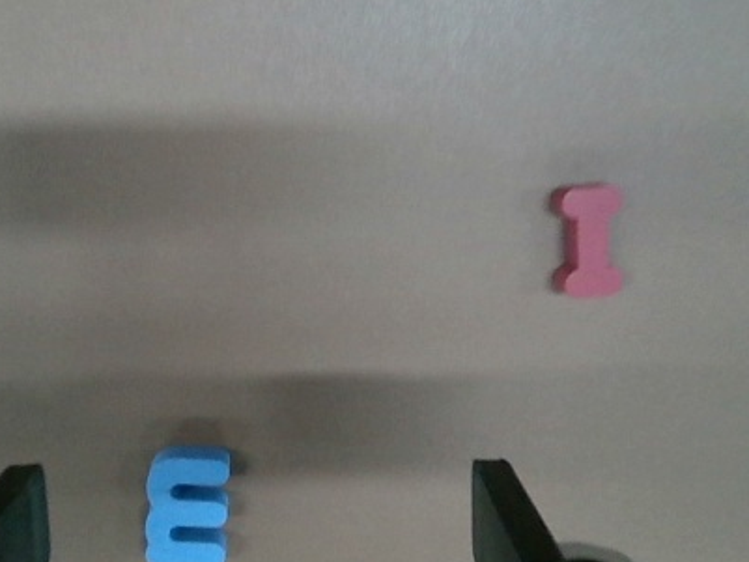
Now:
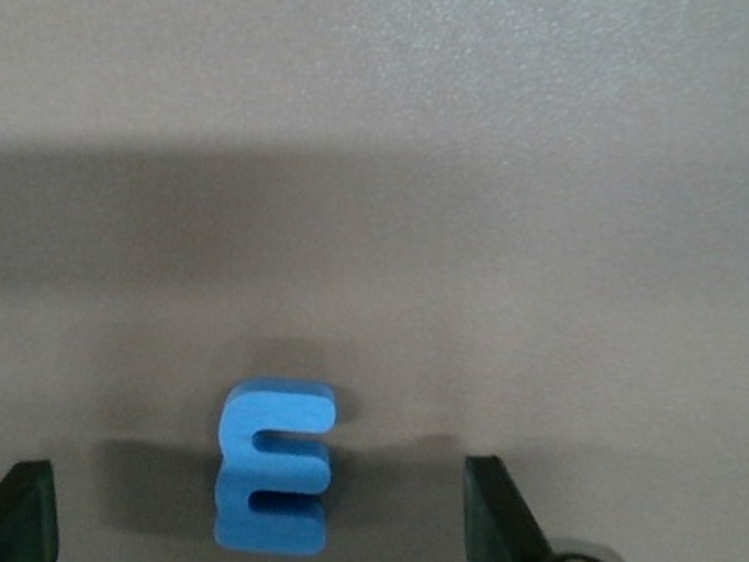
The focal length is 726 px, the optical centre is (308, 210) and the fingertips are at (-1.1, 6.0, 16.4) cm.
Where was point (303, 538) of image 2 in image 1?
[210, 558]
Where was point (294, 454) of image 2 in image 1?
[201, 501]
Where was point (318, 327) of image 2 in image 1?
[217, 409]
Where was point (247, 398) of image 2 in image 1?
[166, 462]
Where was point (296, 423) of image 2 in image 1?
[201, 479]
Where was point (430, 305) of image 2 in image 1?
[298, 392]
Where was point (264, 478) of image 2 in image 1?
[180, 518]
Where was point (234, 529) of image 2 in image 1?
[159, 553]
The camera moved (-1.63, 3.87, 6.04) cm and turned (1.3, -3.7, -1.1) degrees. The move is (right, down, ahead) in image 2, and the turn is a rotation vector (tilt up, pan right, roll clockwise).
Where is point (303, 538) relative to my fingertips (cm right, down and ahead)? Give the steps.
Same point in image 1: (210, 558)
Lens distortion: small
Without the rotation = (210, 558) rotated by (-1.3, 3.7, 1.1) degrees = (250, 574)
Parallax in x = 250 - 303 = -53 px
Pixels from centre = 250 - 308 = -58 px
Depth = (focal length × move right - pixels from centre × move ahead) / parallax = (726 × (-1.63) - (-58) × 6.04) / (-53) = (-1183.38 - (-350.32)) / (-53) = -833.06 / (-53) = 15.7 cm
Right of the camera = (x - centre x) × depth / focal length = (303 - 308) × 15.7 / 726 = -0.1 cm
Down from the camera = (y - centre y) × depth / focal length = (538 - 210) × 15.7 / 726 = 7.1 cm
Offset = (right, down, depth) - fingertips = (-0.1, 7.1, 15.7) - (-1.1, 6.0, 16.4) = (1.0, 1.1, -0.7) cm
Between the fingers? maybe
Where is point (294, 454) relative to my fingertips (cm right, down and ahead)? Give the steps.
Same point in image 1: (201, 501)
Lens distortion: small
Without the rotation = (201, 501) rotated by (-1.3, 3.7, 1.1) degrees = (242, 516)
Parallax in y = 516 - 454 = 62 px
Pixels from centre = 516 - 210 = 306 px
Depth = (focal length × move down - pixels from centre × move ahead) / parallax = (726 × 3.87 - 306 × 6.04) / 62 = (2809.62 - 1848.24) / 62 = 961.38 / 62 = 15.5 cm
Right of the camera = (x - centre x) × depth / focal length = (294 - 308) × 15.5 / 726 = -0.3 cm
Down from the camera = (y - centre y) × depth / focal length = (454 - 210) × 15.5 / 726 = 5.2 cm
Offset = (right, down, depth) - fingertips = (-0.3, 5.2, 15.5) - (-1.1, 6.0, 16.4) = (0.8, -0.8, -0.9) cm
Between the fingers? yes
